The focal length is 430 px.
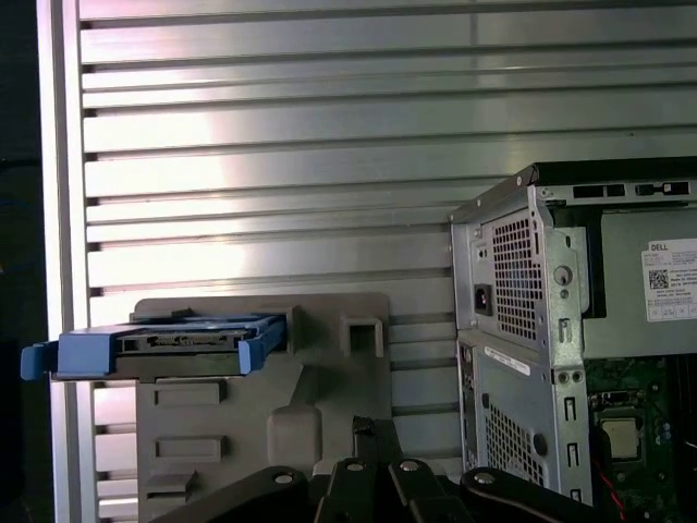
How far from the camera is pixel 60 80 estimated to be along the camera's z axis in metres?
0.381

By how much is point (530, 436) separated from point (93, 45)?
46.2cm

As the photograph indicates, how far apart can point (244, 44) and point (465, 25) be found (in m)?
0.201

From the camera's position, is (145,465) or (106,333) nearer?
(106,333)

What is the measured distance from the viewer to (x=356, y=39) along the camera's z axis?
385mm

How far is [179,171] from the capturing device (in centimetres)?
37.9

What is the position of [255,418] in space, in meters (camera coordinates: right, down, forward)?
(-0.079, 0.129, 0.365)

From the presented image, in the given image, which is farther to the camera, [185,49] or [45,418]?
[45,418]

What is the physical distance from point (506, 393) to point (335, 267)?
177 millimetres

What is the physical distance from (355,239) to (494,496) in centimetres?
29.1

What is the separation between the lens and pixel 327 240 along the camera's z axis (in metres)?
0.380

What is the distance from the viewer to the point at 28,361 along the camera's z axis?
20.9 cm

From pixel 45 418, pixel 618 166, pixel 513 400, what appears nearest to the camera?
pixel 618 166

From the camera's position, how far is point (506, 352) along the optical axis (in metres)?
0.264

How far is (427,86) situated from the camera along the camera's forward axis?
0.386 meters

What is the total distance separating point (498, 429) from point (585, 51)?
1.131 ft

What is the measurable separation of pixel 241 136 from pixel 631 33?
369mm

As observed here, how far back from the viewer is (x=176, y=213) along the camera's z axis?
378 mm

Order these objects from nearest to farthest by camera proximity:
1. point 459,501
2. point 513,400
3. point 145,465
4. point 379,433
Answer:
point 459,501 → point 379,433 → point 513,400 → point 145,465

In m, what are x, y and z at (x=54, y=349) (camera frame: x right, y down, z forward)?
(-0.152, 0.043, 0.220)

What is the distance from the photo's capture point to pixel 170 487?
13.35 inches

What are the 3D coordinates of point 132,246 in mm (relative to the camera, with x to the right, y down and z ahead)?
(-190, -18, 376)

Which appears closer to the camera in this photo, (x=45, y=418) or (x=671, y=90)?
(x=671, y=90)
